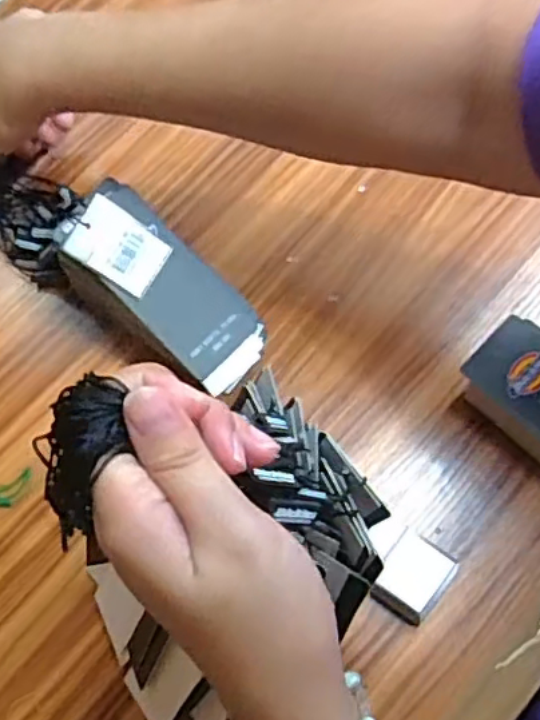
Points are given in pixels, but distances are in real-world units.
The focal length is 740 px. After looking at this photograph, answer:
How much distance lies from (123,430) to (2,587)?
0.862 feet

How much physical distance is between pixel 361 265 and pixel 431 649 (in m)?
0.25

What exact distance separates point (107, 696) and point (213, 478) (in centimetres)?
24.7

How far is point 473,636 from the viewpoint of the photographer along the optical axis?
1.287 feet

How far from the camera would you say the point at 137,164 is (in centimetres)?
55.4

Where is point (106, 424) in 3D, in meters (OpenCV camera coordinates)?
(-0.046, 0.019, 0.208)

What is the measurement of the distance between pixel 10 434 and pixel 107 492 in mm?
275

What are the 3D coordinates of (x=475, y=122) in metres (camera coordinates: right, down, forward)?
(0.088, -0.098, 0.346)

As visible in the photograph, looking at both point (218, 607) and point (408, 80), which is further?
point (408, 80)

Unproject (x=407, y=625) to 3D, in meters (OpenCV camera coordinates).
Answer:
(0.077, 0.149, 0.395)

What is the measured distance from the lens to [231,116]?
1.298 feet

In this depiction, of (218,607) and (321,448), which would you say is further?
(321,448)

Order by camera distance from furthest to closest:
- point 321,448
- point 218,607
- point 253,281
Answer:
point 253,281
point 321,448
point 218,607

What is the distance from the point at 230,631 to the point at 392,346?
306 millimetres

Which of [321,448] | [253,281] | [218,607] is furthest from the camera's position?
[253,281]

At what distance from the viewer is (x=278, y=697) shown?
204mm

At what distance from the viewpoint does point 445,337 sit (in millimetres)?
483

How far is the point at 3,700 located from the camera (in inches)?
15.28

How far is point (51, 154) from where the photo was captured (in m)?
0.56

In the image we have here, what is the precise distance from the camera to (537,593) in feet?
1.31

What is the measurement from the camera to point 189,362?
43.5 cm

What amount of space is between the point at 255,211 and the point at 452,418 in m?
0.20

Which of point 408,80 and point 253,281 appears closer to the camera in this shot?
point 408,80
